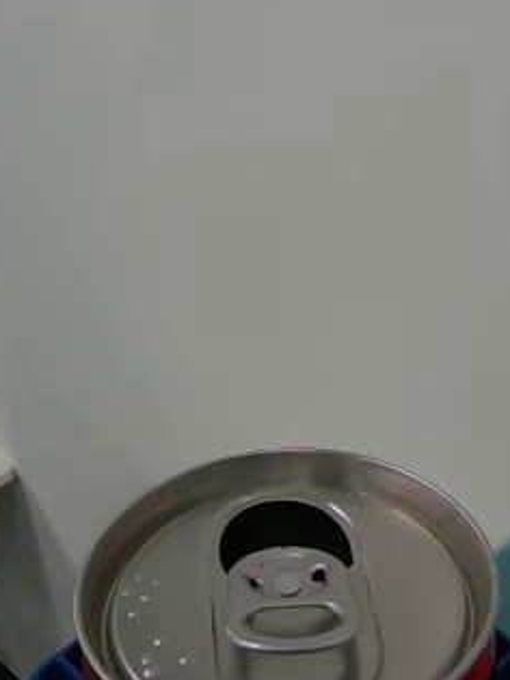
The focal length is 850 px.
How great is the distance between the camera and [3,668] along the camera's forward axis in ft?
9.217

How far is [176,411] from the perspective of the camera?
2.874 feet

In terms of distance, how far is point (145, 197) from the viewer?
0.754 metres

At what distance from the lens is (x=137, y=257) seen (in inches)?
32.12

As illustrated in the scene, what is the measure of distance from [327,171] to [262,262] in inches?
4.64

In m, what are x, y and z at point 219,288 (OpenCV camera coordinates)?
(-0.029, -0.042, 0.711)

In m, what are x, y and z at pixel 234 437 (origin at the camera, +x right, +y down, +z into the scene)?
(-0.019, 0.091, 0.792)

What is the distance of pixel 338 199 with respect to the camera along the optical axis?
548 mm

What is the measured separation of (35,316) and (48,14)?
0.443m

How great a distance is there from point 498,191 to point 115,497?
817 mm

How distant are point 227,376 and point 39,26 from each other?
0.367 m

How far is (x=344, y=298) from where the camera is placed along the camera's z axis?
0.581 metres

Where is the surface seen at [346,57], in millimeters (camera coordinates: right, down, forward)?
(53, -163, 496)

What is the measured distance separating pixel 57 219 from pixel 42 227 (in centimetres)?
5.4

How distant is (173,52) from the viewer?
0.636 m

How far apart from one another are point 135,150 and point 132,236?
9.1 cm

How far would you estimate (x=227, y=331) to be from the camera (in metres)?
0.728

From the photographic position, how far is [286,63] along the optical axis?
1.776ft
